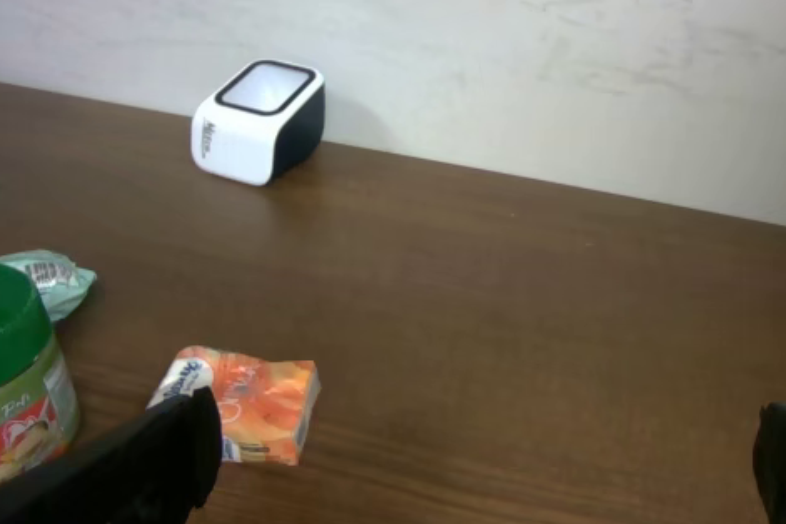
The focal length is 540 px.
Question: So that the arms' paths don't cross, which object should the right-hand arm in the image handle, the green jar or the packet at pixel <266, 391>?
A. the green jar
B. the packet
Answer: B

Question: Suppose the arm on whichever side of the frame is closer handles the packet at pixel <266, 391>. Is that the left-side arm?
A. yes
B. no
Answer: A

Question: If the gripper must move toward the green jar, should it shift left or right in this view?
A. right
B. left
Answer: B

